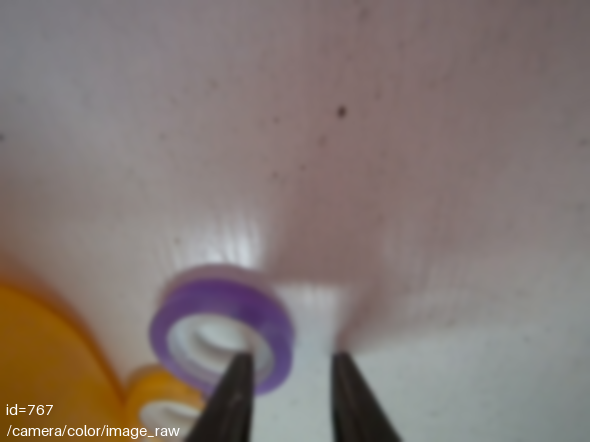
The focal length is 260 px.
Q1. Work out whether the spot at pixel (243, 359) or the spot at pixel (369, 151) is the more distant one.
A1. the spot at pixel (243, 359)

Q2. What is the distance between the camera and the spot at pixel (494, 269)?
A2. 75mm

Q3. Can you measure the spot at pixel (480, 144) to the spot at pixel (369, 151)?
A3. 26mm

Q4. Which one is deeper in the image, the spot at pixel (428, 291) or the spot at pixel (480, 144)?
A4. the spot at pixel (428, 291)

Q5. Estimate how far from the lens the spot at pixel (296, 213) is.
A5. 74mm

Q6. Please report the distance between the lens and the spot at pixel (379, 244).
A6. 76mm

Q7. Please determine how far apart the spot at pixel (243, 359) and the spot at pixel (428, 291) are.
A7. 65mm

